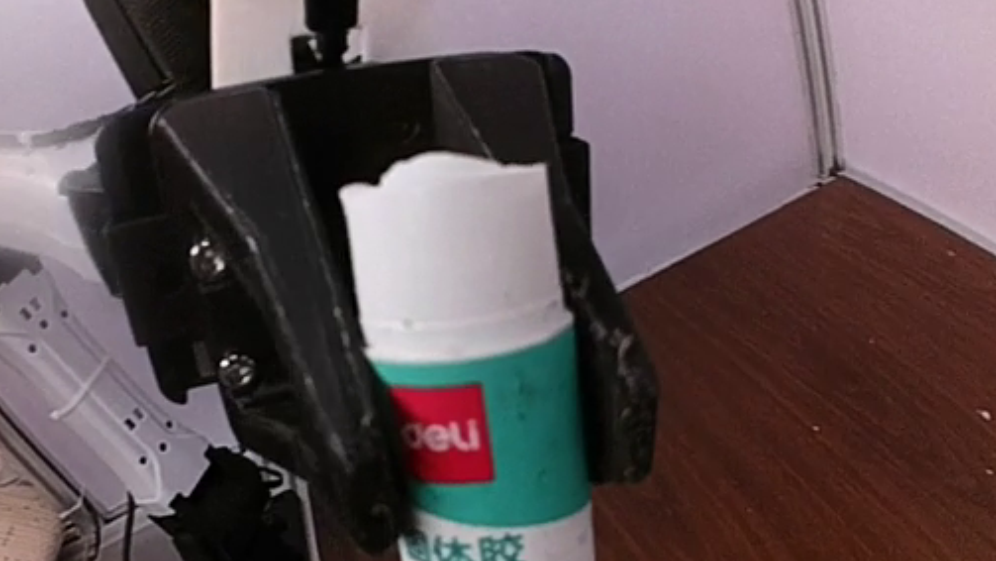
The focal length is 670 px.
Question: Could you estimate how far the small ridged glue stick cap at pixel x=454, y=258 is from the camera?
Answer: 6.0 centimetres or so.

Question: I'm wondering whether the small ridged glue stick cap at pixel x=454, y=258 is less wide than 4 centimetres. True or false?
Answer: True.

